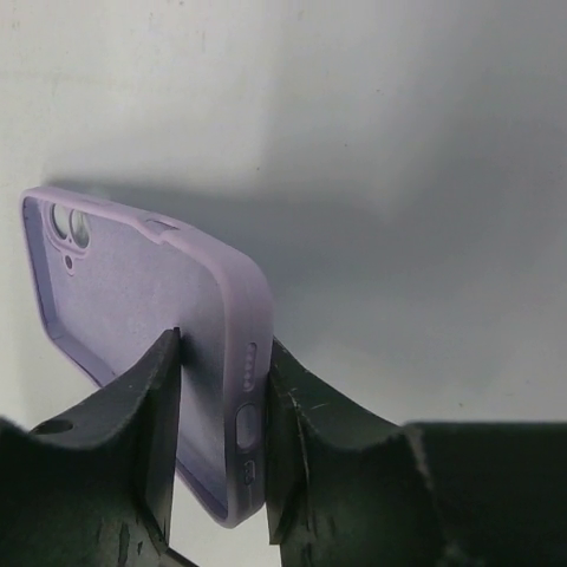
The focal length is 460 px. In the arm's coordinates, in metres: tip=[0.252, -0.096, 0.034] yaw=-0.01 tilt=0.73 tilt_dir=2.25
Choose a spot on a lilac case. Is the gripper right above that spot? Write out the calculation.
Lilac case: at (148, 274)
Where the gripper would land: (219, 339)
Gap right in the picture ≈ -0.025 m
Gap up in the picture ≈ 0.019 m
Picture right, in the arm's axes = (cos(yaw), sin(yaw)) = (cos(-0.01), sin(-0.01)) = (1.000, -0.010)
Picture up, in the arm's axes = (-sin(yaw), cos(yaw)) = (0.010, 1.000)
Move = gap right × picture right + gap up × picture up = -0.025 × (1.000, -0.010) + 0.019 × (0.010, 1.000) = (-0.025, 0.019) m
New position = tip + move = (0.252, -0.096) + (-0.025, 0.019) = (0.227, -0.077) m
Length of the move = √((-0.025)² + 0.019²) = 0.031 m
Lined up (within 0.02 m)? 0.031 ≥ 0.02, so no
